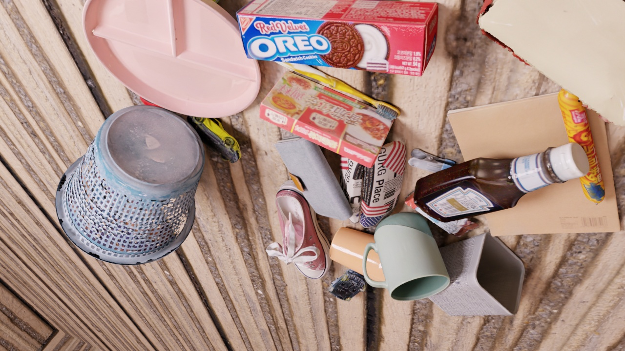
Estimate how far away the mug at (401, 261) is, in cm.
63.9
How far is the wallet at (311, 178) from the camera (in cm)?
64.4
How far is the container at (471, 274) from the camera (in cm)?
65.8
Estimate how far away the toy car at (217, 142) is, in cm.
70.0
